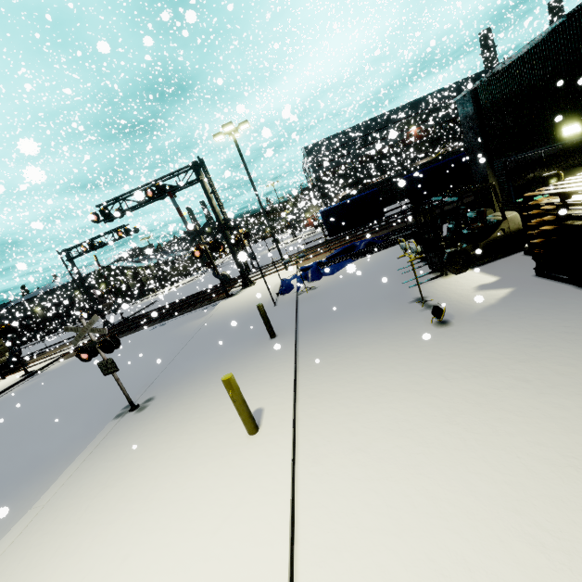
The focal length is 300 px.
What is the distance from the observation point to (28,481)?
725 cm

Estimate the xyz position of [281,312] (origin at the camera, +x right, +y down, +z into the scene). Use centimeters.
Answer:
(-39, 87, 1171)

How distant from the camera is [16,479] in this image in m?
7.58

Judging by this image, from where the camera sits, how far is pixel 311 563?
10.0 ft

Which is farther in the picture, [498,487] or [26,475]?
[26,475]

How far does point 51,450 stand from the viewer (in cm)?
840

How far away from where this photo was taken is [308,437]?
481 centimetres

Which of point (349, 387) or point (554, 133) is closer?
point (349, 387)

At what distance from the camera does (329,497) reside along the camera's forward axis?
369cm

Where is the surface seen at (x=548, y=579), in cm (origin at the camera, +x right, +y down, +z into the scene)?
(202, 228, 231)

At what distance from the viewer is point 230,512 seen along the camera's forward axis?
385 cm

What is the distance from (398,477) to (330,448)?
3.66 feet

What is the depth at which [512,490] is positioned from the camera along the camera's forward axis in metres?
2.99

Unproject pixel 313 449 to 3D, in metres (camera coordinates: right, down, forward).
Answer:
(0.35, 2.44, 4.52)

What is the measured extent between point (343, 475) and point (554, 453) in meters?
2.36

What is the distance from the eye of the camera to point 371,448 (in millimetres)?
4145

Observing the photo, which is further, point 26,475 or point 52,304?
point 52,304

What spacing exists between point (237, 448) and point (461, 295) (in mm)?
6361

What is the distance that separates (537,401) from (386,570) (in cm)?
280

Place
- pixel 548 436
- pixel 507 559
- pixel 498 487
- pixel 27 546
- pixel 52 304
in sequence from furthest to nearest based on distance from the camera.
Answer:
pixel 52 304, pixel 27 546, pixel 548 436, pixel 498 487, pixel 507 559

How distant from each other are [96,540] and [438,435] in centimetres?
507

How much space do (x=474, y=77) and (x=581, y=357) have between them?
6971cm

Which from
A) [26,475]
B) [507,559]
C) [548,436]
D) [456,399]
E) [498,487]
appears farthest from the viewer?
[26,475]
